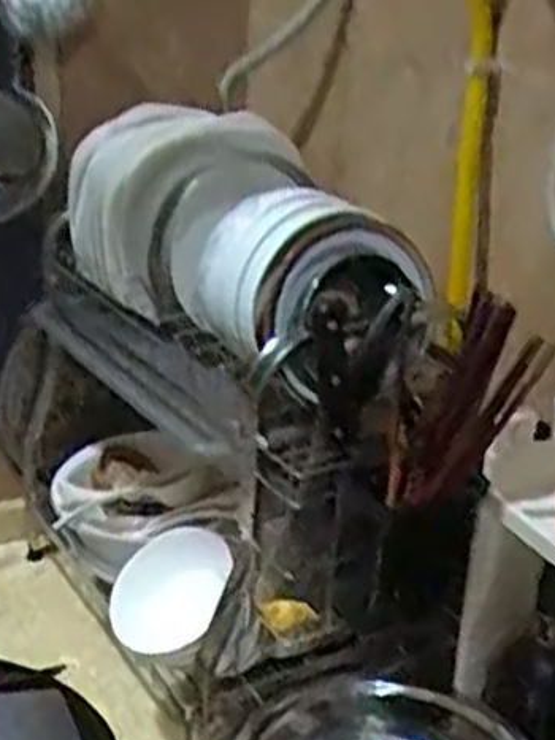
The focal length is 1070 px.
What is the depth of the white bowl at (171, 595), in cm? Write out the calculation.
Edge pixels: (195, 526), (142, 657)
Real size ~ 12.3 cm
Apparent size = sqrt((195 - 142)**2 + (657 - 526)**2) = 141 px
Distance from the camera = focal length * real size / apparent size = 1070 * 12.3 / 141 = 93.3 cm
